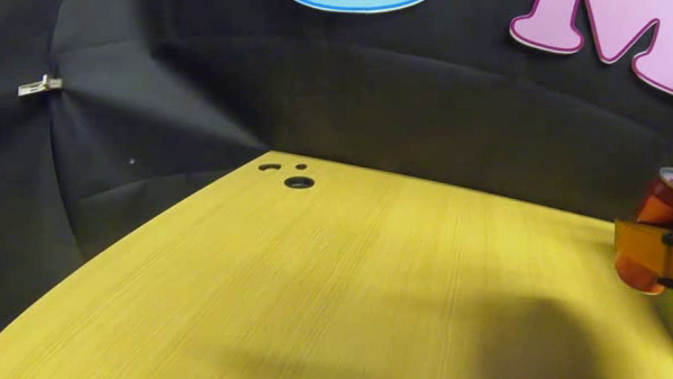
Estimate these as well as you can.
From the lens, point (x=479, y=79) is about 0.52 metres away.
From the lens, the wooden table at (x=311, y=314) is about 0.34 metres away.
From the lens, point (x=199, y=55) is about 0.64 metres away.
